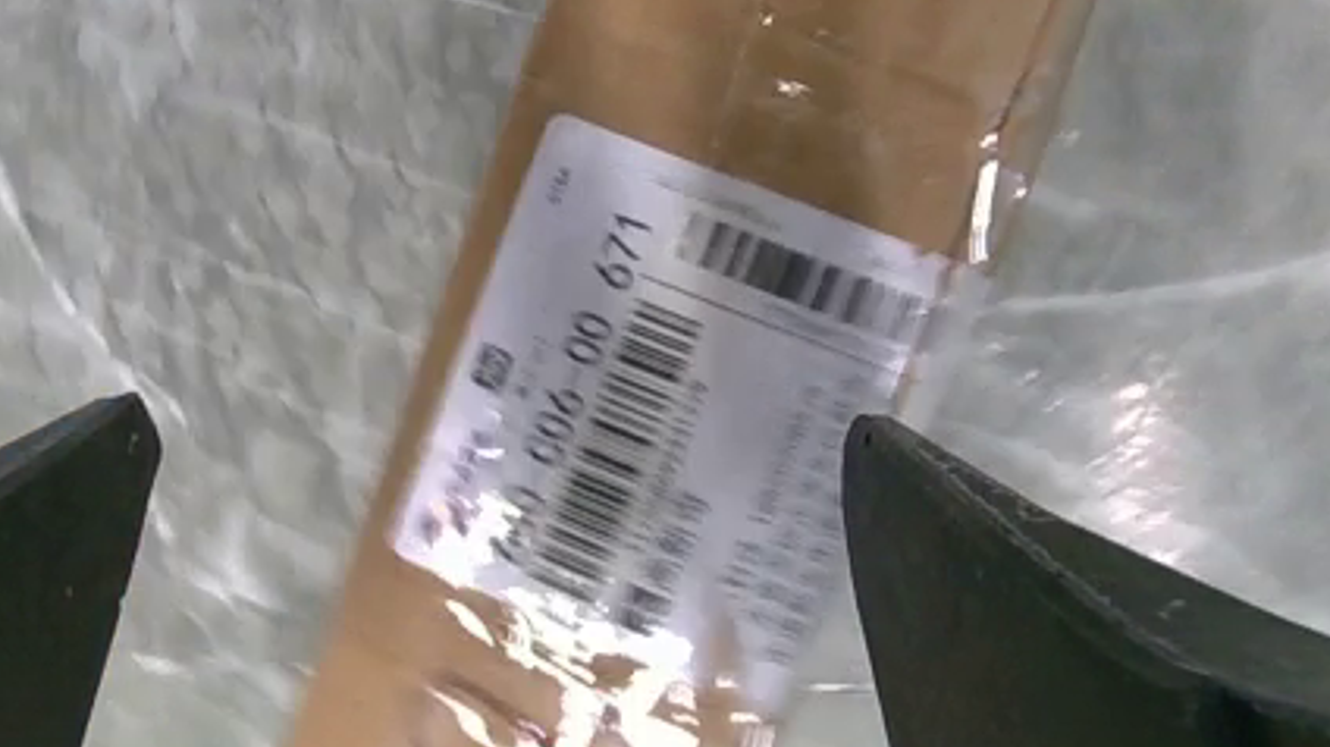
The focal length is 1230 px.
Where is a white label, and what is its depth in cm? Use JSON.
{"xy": [682, 340], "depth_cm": 18.8}
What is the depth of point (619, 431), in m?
0.190
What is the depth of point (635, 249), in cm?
18.8
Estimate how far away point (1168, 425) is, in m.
0.241
